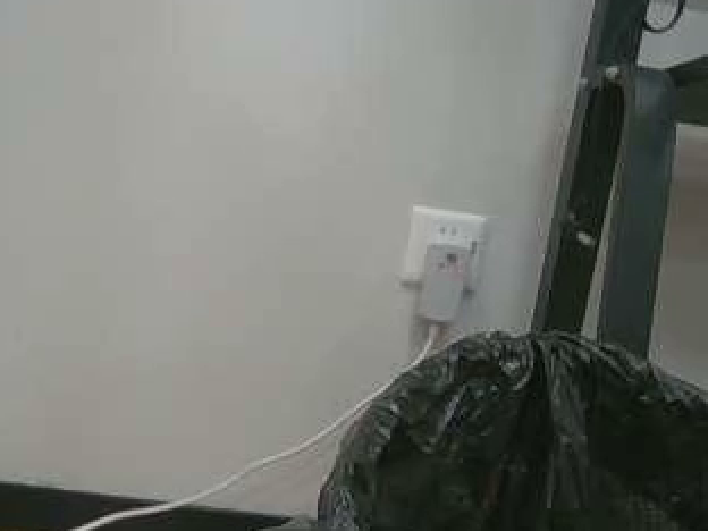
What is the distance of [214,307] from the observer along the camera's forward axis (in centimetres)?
96.5

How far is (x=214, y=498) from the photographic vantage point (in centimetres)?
98.2

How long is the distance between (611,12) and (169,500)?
675mm

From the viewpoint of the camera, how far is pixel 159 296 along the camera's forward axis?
0.96 m

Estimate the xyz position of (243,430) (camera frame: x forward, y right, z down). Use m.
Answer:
(0.981, -0.123, 0.184)

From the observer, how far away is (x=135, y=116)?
936mm

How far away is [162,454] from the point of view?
971mm

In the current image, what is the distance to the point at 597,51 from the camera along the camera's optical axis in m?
0.87

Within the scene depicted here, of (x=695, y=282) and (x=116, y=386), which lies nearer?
(x=116, y=386)

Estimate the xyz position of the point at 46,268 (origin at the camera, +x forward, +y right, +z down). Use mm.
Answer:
(937, -329, 4)

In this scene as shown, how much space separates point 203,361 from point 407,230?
26.5 cm

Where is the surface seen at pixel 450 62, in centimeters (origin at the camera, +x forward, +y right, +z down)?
(97.7, 10.0, -21.3)

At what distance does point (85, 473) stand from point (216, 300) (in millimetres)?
243

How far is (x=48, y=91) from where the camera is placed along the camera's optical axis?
36.25 inches

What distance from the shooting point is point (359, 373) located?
3.256ft

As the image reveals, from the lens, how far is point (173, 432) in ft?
3.18

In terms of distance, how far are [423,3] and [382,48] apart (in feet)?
0.21

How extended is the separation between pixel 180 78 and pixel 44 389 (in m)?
0.36

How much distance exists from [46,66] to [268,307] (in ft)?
1.12

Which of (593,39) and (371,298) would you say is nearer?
(593,39)
